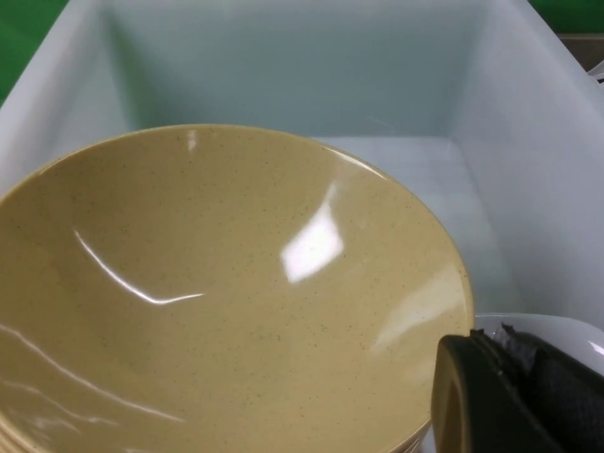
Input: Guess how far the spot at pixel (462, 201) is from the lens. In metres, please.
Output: The spot at pixel (462, 201) sits about 0.542 m away.
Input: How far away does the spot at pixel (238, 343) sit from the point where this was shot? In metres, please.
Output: 0.314 m, roughly.
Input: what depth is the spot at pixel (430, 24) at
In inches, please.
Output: The depth is 21.3 in.
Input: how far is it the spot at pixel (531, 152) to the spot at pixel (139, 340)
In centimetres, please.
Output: 33.0 cm or so.
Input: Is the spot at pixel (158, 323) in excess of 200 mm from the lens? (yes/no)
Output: Yes.
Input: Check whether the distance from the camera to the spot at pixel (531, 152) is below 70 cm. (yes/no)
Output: Yes.
